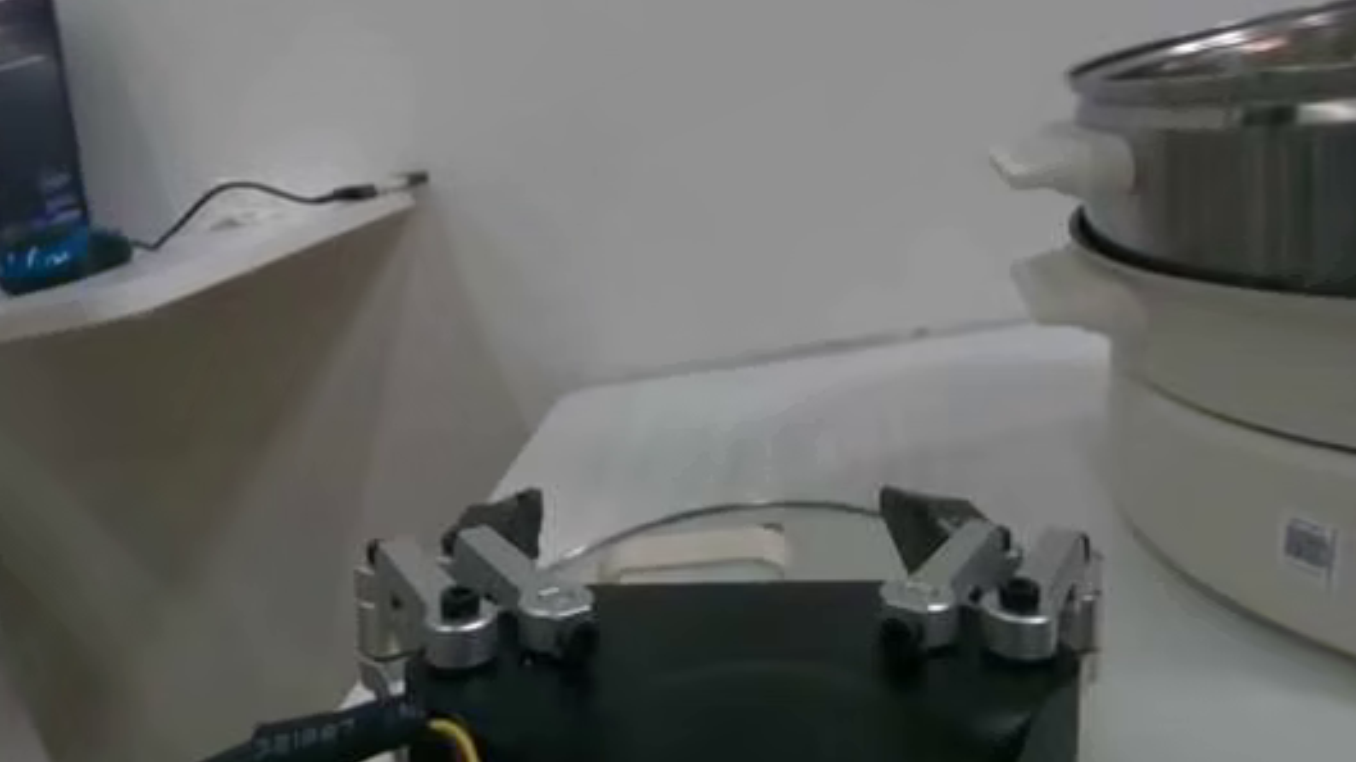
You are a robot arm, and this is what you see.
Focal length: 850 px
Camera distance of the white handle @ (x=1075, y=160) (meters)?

0.335 m

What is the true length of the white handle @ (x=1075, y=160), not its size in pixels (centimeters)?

5.9 cm

